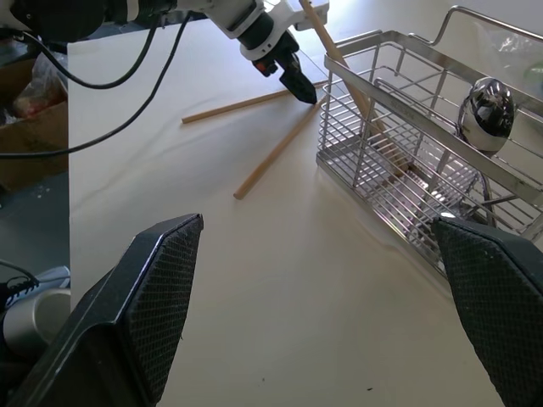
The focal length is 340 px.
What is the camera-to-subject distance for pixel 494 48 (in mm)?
474

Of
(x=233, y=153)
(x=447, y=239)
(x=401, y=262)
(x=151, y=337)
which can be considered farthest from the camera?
(x=233, y=153)

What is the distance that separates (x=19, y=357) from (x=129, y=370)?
0.424 metres

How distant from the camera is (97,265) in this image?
0.324 metres

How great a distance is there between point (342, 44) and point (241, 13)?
0.440ft

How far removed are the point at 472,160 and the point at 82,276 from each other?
0.339 metres

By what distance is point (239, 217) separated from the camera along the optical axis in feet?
1.146

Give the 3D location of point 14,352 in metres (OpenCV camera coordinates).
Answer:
(-0.283, 0.167, 0.370)

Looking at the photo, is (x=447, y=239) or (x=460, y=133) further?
(x=460, y=133)

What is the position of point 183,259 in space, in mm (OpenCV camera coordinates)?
(-21, 14, 85)

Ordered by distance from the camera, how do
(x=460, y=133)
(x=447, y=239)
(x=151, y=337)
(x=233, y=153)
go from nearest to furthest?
(x=151, y=337) < (x=447, y=239) < (x=460, y=133) < (x=233, y=153)

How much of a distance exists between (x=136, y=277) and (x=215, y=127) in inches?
15.95

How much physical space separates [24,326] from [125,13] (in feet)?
1.150

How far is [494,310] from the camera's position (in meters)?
0.072

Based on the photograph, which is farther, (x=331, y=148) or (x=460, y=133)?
(x=331, y=148)

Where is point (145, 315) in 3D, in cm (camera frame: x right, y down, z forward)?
(-2.3, 2.1, 6.3)

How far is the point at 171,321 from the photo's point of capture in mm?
75

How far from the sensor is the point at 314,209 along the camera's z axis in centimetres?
35.3

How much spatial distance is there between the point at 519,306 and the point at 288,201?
29.9cm

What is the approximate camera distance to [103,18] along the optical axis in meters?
0.279

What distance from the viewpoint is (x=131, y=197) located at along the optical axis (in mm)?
375

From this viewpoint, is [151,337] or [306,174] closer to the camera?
[151,337]

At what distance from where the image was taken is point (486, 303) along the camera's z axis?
0.075m
